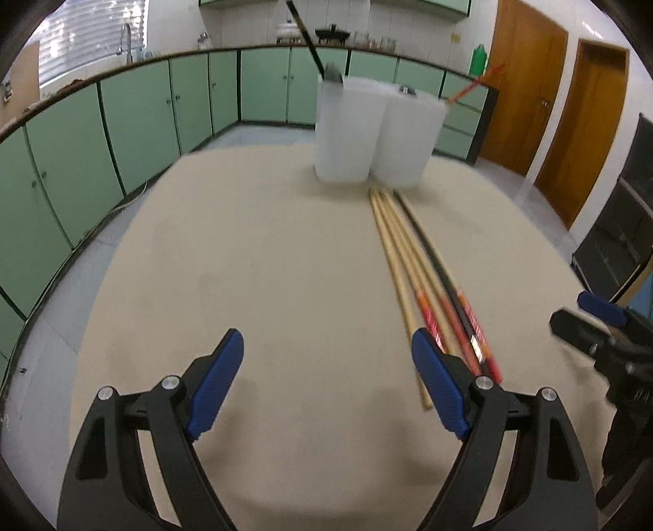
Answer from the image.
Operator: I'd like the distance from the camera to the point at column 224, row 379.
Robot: Approximately 87 millimetres.
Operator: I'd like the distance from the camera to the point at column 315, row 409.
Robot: Approximately 124 millimetres.
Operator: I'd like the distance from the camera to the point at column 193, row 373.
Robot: Approximately 76 millimetres.
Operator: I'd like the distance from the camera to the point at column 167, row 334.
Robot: Approximately 143 millimetres.
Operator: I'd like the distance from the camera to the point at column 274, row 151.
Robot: Approximately 347 millimetres.
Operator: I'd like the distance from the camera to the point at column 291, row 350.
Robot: Approximately 147 millimetres.
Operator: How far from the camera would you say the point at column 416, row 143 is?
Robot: Approximately 253 millimetres.
